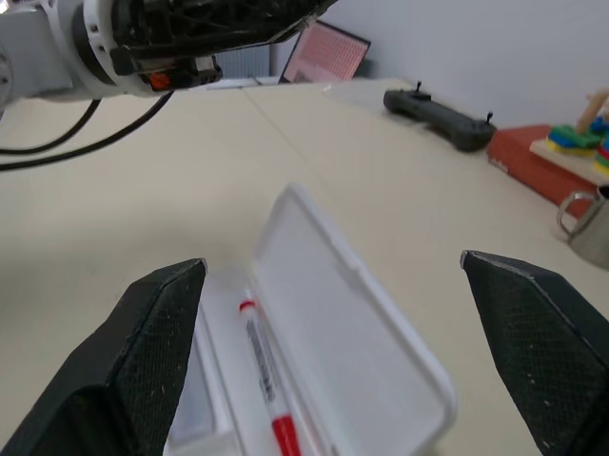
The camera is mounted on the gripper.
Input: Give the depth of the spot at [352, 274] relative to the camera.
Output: 0.225 meters.
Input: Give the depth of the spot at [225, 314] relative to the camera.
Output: 0.301 meters.
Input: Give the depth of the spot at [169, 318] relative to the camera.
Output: 0.077 meters.
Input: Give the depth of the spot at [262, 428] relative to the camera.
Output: 0.235 meters.
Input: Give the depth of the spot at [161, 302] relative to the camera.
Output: 0.074 meters.
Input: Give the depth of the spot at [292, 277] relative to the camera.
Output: 0.280 meters.
